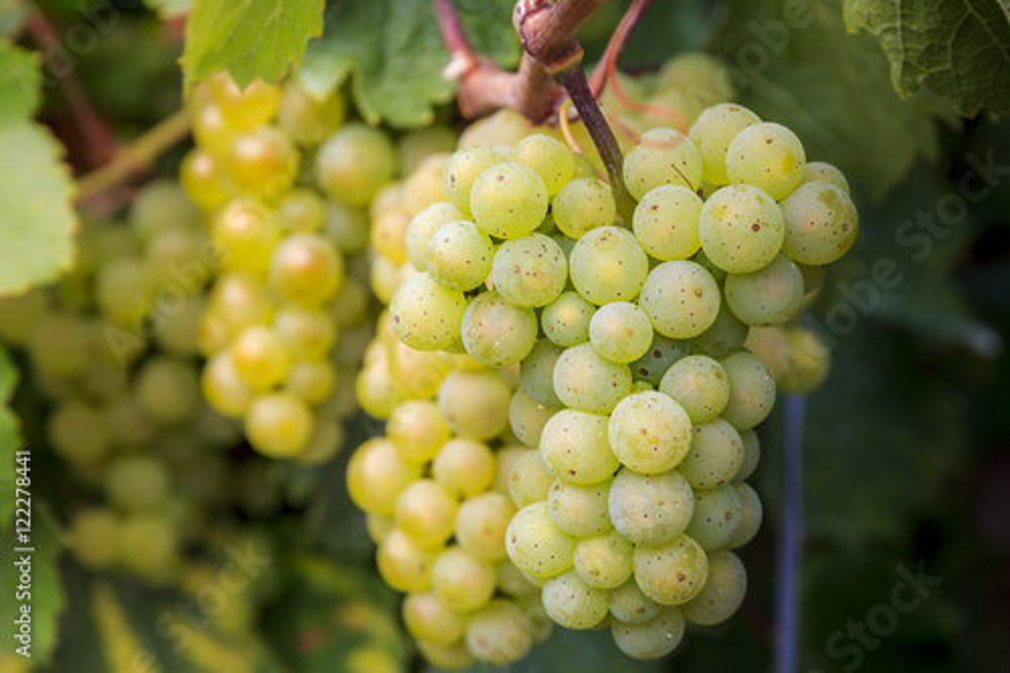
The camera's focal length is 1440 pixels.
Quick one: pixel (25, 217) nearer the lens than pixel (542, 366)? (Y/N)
N
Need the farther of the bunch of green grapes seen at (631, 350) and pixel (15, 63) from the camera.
pixel (15, 63)
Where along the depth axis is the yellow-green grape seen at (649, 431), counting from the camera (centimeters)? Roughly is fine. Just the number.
23
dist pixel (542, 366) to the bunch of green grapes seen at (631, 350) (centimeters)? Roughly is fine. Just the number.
2
